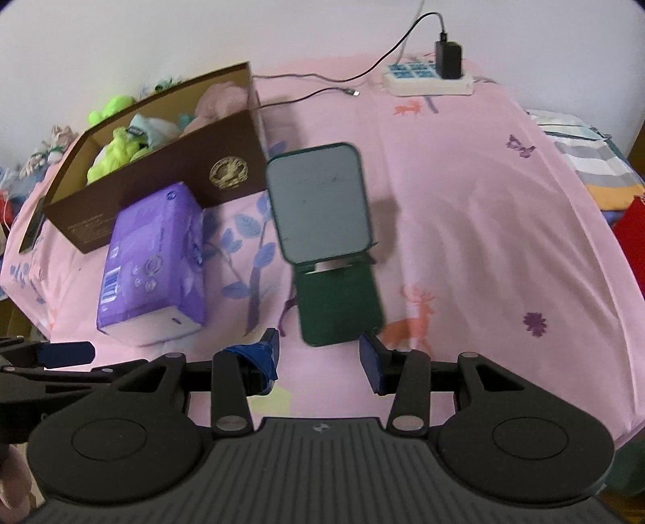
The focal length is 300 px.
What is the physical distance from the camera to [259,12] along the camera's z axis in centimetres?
47.3

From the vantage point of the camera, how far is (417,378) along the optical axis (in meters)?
0.07

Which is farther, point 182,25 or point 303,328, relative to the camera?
point 182,25

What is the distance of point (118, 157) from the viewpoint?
0.33 m

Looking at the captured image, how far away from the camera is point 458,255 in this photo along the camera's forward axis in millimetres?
272

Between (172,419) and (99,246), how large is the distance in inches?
16.48

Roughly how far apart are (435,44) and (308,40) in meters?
0.30

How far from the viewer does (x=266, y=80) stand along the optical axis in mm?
570

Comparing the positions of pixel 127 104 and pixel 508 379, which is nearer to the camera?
pixel 508 379

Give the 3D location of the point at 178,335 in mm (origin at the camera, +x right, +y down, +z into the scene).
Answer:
(-135, 69, 256)

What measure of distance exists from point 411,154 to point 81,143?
1.744 ft

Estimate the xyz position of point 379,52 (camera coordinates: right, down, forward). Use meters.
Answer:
(0.137, -0.493, 0.572)

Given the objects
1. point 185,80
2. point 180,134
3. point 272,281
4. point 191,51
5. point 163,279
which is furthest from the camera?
point 185,80

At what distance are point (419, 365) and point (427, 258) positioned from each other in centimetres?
20.8

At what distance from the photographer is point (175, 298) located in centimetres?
22.4

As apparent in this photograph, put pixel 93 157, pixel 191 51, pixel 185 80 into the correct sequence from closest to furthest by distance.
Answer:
pixel 93 157 < pixel 191 51 < pixel 185 80

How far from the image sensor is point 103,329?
221mm

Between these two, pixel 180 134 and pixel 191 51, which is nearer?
pixel 180 134

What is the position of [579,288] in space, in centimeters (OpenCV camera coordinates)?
(26.8, 2.7, 22.7)

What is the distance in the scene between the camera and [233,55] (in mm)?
555

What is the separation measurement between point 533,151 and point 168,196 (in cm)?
49.1

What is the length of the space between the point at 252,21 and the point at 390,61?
1.050 feet

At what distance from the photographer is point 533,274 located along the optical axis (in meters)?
0.25
